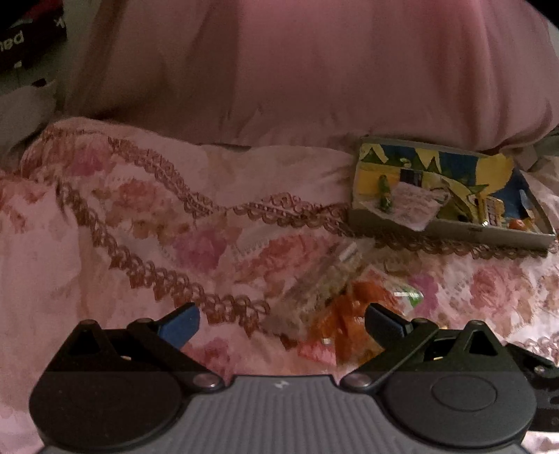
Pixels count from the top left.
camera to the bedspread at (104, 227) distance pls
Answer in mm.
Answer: Roughly 313 mm.
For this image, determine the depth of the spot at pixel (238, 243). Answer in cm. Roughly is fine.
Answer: The depth is 37 cm.
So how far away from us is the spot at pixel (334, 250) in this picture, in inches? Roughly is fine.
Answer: Maybe 12 in.
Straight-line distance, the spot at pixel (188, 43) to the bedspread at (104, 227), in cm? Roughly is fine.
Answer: Estimated: 56 cm.
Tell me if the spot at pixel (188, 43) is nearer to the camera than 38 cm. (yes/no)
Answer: no
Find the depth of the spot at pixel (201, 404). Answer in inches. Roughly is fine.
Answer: I'd say 2 in.
